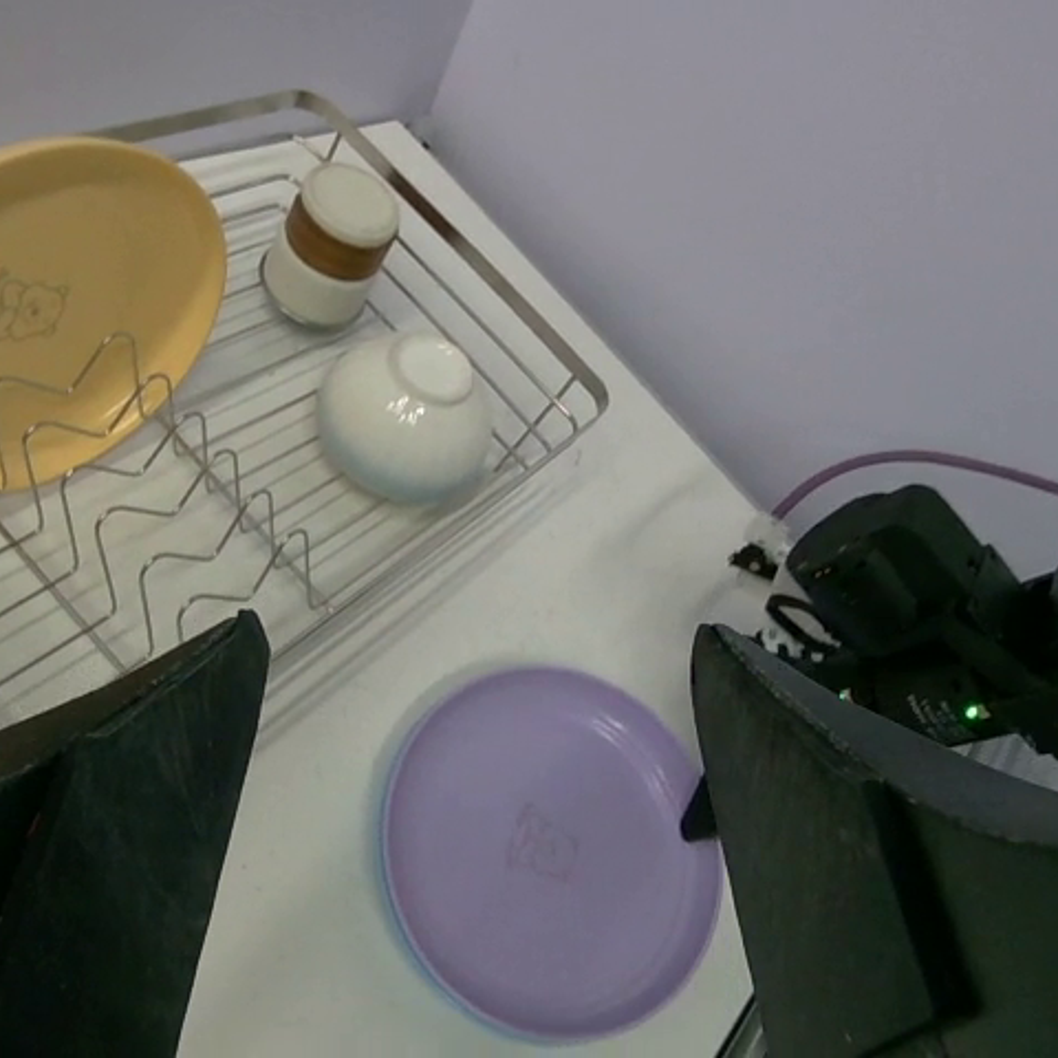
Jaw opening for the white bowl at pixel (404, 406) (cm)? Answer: Somewhere near 10.9 cm.
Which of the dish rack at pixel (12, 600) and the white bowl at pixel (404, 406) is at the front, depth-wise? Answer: The dish rack is the nearer one.
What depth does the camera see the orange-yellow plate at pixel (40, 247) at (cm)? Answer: Looks like 39.1 cm.
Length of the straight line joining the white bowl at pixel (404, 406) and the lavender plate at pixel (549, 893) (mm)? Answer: Close to 300 mm.
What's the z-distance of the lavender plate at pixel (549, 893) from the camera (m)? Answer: It's 0.496 m away.
